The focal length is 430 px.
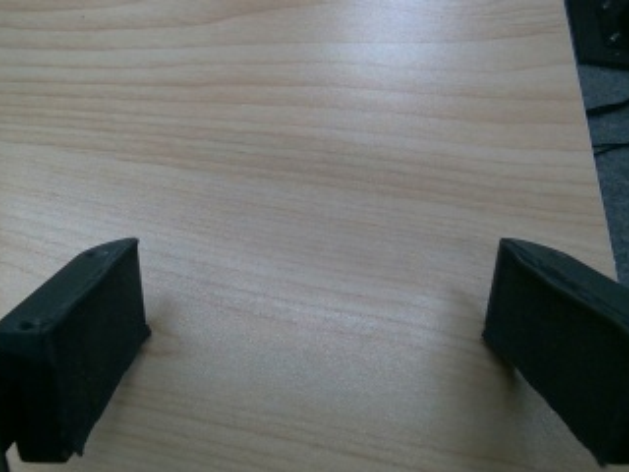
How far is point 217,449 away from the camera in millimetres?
89

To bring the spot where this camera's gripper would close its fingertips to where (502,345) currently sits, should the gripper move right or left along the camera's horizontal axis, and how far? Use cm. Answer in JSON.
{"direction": "right", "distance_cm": 4.0}

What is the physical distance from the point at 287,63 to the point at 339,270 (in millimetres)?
78

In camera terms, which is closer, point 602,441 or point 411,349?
point 602,441

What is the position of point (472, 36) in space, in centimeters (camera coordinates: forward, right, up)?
(15.8, 5.7, 7.2)

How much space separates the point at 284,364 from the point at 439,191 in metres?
0.065

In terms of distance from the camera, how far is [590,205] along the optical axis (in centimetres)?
12.6

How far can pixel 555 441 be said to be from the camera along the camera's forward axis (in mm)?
95

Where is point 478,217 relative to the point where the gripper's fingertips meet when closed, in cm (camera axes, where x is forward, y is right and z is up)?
(0.9, 4.5, 1.2)

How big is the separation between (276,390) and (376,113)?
0.089 meters

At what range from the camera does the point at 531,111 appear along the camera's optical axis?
0.466 feet

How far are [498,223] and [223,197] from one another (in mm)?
76

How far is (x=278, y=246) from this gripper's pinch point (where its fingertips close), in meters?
0.010

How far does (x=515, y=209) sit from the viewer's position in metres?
0.123

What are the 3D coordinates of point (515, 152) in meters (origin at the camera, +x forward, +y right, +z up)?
(0.133, 0.060, 0.025)

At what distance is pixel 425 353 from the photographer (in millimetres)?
102

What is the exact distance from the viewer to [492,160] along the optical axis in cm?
13.1

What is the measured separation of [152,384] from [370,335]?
5.2 cm

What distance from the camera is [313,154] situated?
12.8cm

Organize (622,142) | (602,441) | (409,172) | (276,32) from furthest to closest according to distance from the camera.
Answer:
(622,142) → (276,32) → (409,172) → (602,441)

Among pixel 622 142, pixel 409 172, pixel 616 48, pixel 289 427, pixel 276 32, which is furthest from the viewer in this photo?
pixel 616 48

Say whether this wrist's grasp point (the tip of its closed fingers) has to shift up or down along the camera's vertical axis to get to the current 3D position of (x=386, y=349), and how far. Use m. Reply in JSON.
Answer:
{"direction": "down", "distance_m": 0.020}

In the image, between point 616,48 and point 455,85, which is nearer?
point 455,85

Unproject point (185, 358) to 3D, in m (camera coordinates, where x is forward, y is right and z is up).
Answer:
(0.097, -0.030, -0.029)

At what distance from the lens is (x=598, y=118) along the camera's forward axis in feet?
3.871

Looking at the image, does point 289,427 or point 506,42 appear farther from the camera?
point 506,42
